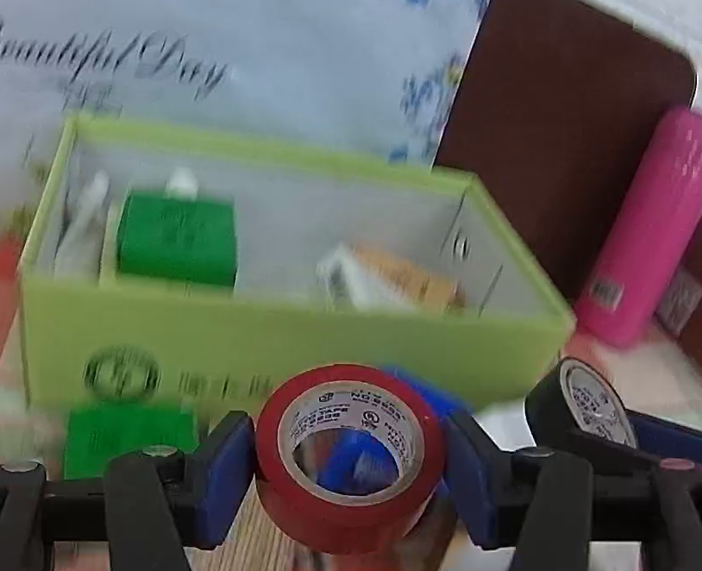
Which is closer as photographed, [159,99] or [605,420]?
[605,420]

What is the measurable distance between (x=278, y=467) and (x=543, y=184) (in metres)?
0.405

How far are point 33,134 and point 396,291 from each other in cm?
25.0

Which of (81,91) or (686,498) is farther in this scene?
(81,91)

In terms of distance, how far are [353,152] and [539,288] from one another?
6.15 inches

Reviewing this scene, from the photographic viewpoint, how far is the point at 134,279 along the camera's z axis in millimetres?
311

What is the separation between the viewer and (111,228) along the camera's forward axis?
1.114 ft

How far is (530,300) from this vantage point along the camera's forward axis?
1.203 feet

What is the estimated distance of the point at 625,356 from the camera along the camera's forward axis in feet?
1.586

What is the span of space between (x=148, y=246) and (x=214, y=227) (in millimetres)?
42

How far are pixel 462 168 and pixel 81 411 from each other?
1.013 feet

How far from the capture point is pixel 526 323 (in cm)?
32.0

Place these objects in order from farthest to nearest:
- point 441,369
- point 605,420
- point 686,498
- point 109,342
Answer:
point 441,369
point 109,342
point 605,420
point 686,498

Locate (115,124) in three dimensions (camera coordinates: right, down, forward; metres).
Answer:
(-0.144, -0.098, 0.364)

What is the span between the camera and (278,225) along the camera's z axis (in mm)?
431

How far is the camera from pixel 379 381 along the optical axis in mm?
144

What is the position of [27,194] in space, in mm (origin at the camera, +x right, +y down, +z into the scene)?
(-218, -60, 389)

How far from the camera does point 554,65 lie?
422mm

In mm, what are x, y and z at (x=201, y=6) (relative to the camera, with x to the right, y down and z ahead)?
(-89, -165, 347)

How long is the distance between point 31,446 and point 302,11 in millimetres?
286

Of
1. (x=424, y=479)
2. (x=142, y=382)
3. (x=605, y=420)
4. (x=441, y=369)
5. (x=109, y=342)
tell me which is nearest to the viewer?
(x=424, y=479)

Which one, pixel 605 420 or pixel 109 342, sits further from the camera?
pixel 109 342

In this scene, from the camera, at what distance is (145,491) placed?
0.291 feet
